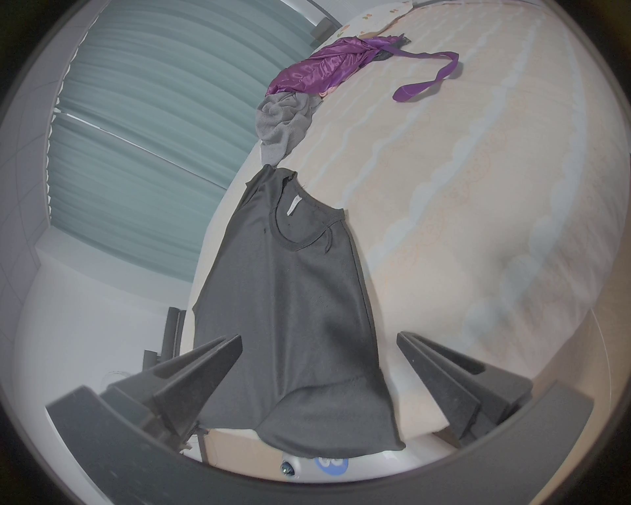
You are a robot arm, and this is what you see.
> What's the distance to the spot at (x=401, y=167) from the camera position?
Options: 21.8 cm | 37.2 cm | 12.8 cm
12.8 cm
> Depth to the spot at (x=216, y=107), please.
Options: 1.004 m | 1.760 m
1.004 m
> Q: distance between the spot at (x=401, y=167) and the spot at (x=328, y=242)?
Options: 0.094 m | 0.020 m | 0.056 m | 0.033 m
0.094 m
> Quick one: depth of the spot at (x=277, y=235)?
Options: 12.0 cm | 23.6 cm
23.6 cm
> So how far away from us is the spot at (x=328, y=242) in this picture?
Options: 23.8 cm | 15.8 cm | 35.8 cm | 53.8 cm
15.8 cm
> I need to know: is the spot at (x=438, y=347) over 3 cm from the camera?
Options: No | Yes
Yes
